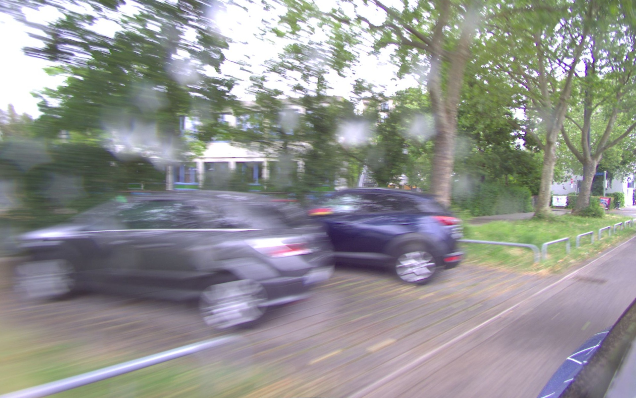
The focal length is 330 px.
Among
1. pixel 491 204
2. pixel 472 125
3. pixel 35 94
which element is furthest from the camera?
pixel 472 125

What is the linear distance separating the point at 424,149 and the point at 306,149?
713cm

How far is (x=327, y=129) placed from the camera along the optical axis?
456 inches

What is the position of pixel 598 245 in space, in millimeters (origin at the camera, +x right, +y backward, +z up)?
(8688, -10040, -1474)

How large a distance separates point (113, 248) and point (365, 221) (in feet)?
12.1

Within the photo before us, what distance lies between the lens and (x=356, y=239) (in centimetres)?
560

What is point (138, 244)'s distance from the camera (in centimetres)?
371

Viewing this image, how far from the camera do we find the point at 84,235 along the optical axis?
3921 millimetres

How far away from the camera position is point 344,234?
18.5 ft

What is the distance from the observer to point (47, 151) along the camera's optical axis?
6715 mm

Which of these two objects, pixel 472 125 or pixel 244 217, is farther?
pixel 472 125

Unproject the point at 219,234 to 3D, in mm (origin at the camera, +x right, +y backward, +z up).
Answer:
(-1015, -3523, -404)

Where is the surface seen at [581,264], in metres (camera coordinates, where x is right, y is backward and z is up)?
(6.00, -7.36, -1.50)

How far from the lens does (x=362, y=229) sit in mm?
5546

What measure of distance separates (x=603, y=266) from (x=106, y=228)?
961cm

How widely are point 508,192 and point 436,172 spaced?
52.6 ft

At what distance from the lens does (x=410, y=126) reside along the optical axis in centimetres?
1523

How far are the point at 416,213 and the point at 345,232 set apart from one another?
4.00ft

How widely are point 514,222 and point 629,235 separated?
396 cm

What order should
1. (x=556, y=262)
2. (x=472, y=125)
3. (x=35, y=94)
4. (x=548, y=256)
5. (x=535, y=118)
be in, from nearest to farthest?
1. (x=556, y=262)
2. (x=548, y=256)
3. (x=35, y=94)
4. (x=472, y=125)
5. (x=535, y=118)

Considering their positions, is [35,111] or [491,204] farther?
[491,204]

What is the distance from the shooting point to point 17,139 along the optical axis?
22.6ft

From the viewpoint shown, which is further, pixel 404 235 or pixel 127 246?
pixel 404 235
